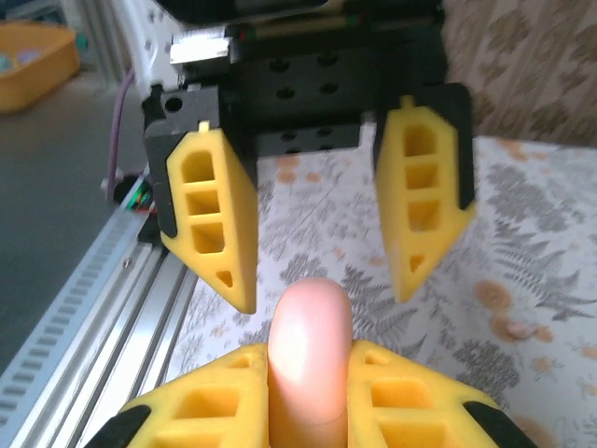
farther target (point column 260, row 20, the case @ column 309, row 336) ... point column 260, row 20
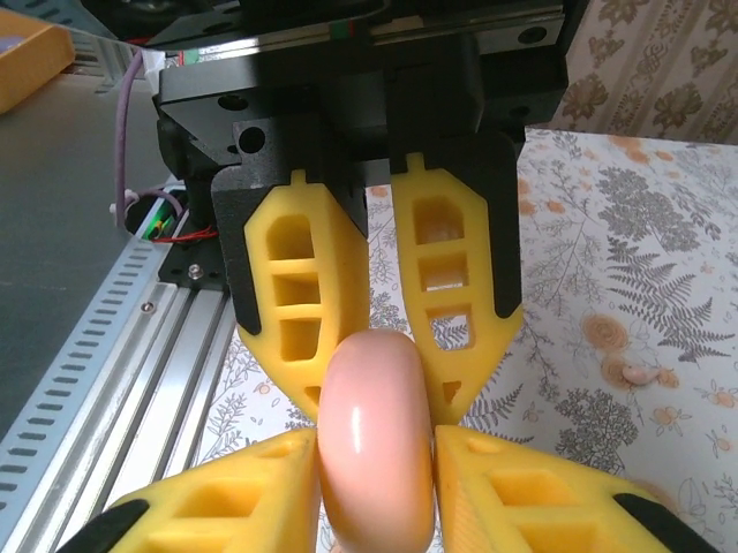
farther target (point column 30, row 525, the charging case @ column 375, row 451) ... point column 30, row 525
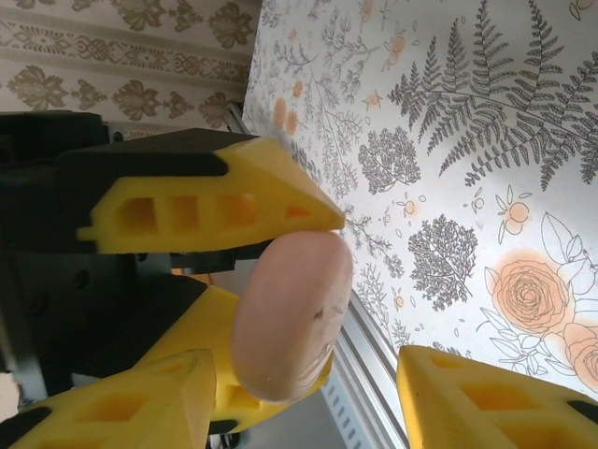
farther target (point column 267, row 133, the charging case @ column 290, row 308) ... point column 267, row 133
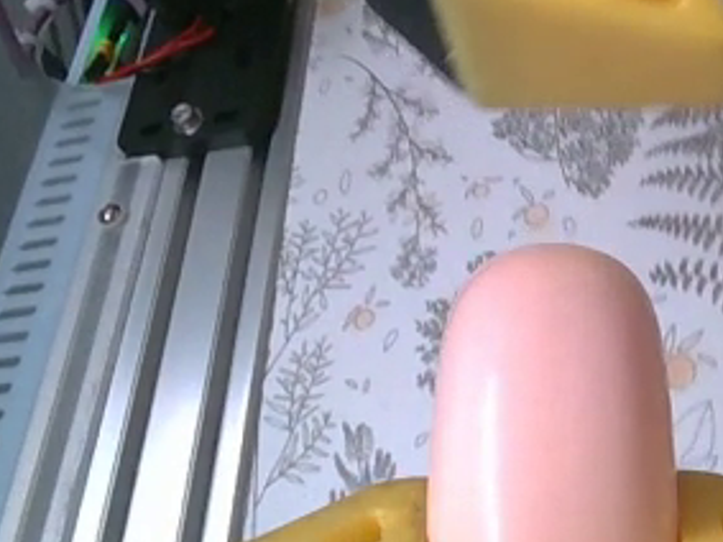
farther target (the charging case @ column 555, row 484, point column 706, row 336) ... point column 706, row 336
